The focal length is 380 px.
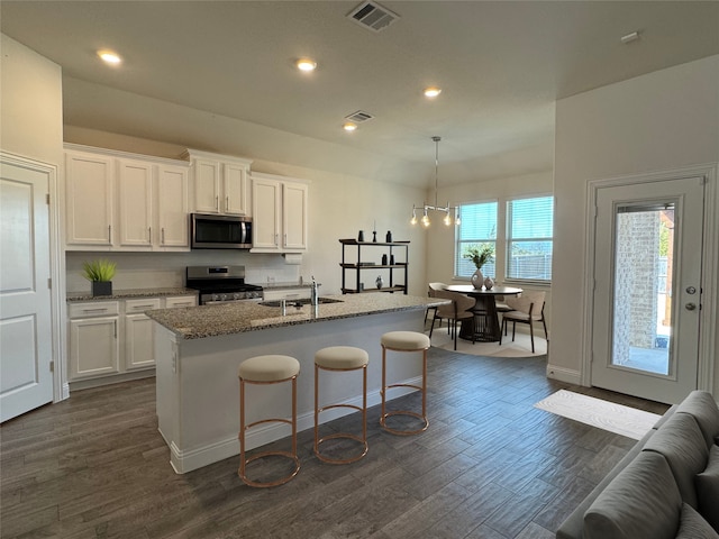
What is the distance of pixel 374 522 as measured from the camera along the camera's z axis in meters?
1.99

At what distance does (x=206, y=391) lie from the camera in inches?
99.6

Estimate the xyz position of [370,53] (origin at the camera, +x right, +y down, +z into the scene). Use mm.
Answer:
(88, -1776, 3131)

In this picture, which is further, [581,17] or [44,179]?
[44,179]

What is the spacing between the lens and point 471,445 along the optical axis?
2.79 m

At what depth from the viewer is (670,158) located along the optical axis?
3428mm

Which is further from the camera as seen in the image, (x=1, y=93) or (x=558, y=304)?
(x=558, y=304)

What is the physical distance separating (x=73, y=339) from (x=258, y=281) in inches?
95.6

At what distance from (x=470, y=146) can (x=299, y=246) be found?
3.05m

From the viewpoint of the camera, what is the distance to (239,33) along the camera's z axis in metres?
2.85

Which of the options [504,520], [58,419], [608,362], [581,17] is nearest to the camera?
[504,520]

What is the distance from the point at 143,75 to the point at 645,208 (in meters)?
4.88

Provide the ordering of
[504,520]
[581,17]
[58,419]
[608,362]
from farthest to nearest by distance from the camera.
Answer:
1. [608,362]
2. [58,419]
3. [581,17]
4. [504,520]

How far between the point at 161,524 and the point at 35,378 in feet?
7.66

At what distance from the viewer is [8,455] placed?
2607 millimetres

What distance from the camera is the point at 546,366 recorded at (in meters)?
4.60

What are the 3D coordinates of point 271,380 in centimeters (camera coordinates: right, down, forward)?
(-53, 67, 230)

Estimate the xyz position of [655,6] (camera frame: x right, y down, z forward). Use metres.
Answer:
(1.96, -1.74, 2.52)

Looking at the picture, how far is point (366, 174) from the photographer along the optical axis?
689 cm

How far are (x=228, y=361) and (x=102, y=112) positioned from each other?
3.33 metres

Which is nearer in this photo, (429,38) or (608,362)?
(429,38)

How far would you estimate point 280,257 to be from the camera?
5.94 metres

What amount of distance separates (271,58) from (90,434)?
3323 mm
